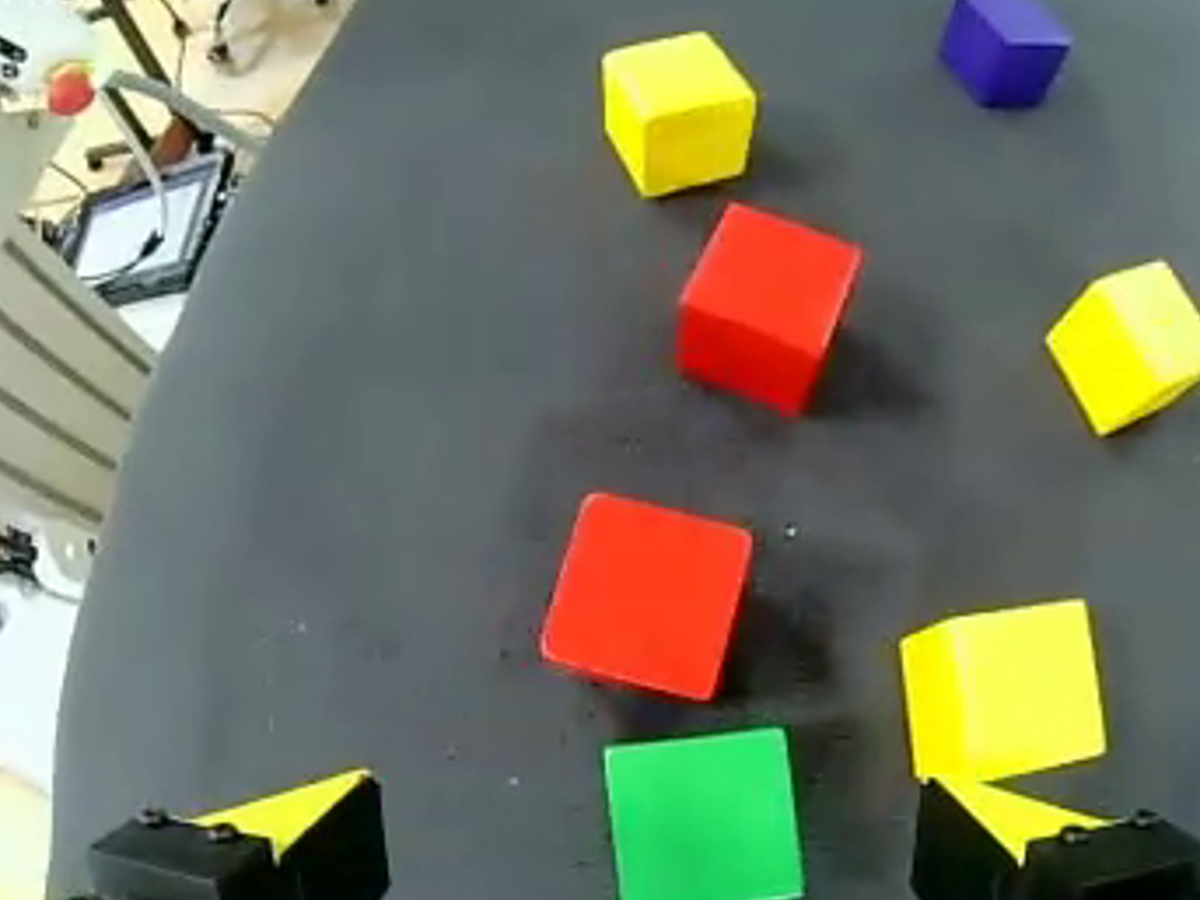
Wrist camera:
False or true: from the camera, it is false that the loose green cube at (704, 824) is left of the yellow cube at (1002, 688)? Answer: false
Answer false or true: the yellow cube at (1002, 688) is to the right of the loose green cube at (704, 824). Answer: true
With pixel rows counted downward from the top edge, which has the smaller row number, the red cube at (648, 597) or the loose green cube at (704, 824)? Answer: the red cube
